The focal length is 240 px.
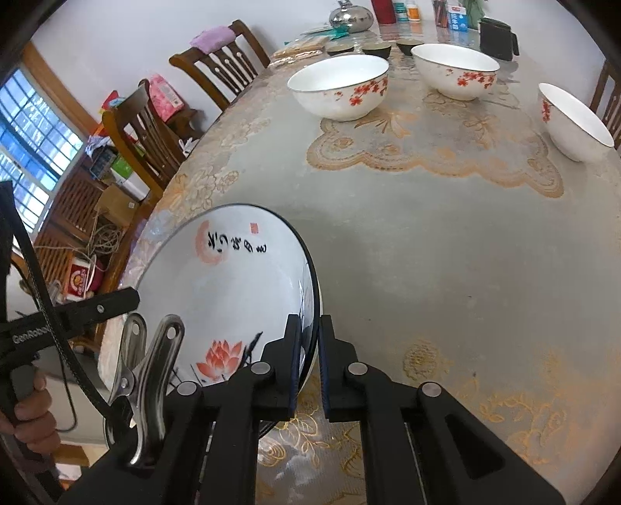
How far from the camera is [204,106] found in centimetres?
129.6

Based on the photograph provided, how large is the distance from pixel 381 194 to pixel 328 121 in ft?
0.481

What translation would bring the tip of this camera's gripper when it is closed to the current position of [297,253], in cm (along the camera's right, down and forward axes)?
(-1.0, -4.1, 1.9)

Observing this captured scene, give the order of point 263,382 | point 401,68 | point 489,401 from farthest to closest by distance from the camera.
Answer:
1. point 401,68
2. point 489,401
3. point 263,382

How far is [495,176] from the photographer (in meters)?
0.167

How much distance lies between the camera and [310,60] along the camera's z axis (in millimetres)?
424

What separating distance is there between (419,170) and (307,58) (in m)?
0.504

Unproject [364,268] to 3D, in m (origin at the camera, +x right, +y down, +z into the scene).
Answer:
(0.039, 0.005, 0.174)

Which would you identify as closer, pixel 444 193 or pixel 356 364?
pixel 356 364

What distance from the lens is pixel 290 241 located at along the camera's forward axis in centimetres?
15.2

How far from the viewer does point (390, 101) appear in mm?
257

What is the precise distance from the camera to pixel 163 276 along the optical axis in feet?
0.579

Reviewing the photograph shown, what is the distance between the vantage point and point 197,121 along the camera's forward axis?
1.405m

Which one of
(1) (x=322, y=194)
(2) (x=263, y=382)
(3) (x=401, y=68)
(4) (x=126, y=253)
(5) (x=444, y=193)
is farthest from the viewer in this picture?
(4) (x=126, y=253)

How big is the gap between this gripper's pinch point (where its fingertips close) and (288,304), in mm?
28

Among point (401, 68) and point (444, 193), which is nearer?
point (444, 193)

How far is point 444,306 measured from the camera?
143mm

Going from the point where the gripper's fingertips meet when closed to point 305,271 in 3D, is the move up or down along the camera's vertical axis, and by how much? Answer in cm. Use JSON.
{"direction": "up", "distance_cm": 3.0}

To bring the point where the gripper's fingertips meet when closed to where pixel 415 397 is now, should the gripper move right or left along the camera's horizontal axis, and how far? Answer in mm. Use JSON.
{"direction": "right", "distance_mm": 34}

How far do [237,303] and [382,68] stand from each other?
0.295 meters

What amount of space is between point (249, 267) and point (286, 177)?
0.391 feet

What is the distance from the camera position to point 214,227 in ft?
0.598

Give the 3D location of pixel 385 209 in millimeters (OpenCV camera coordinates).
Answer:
(62, -43, 190)

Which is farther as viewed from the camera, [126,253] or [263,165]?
[126,253]

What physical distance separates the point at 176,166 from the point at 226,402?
0.990 m

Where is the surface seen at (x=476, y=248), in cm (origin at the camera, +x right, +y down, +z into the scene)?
(12.5, -0.9, 15.0)

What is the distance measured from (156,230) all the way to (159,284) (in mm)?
167
